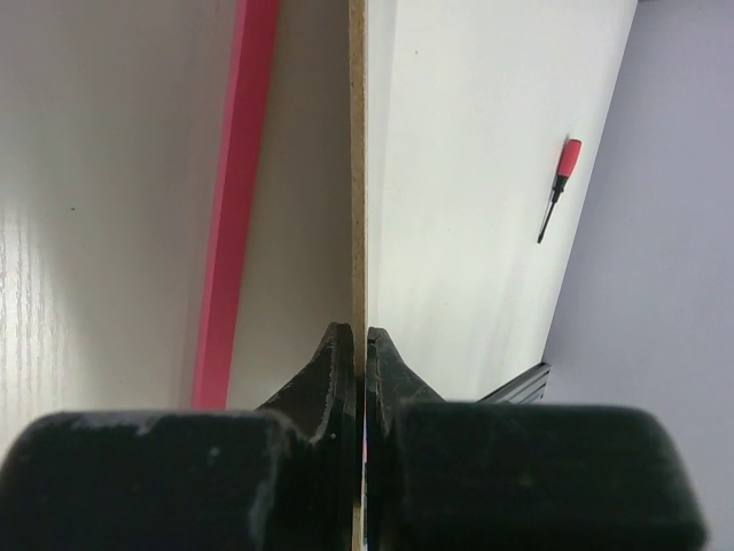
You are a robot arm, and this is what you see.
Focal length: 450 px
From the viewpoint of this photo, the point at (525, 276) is 714 mm away.
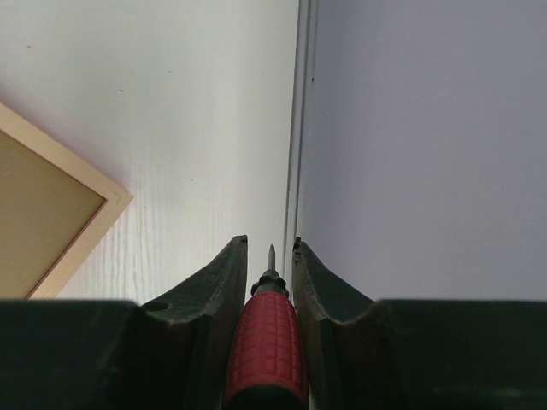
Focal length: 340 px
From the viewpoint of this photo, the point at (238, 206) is 346 mm away.
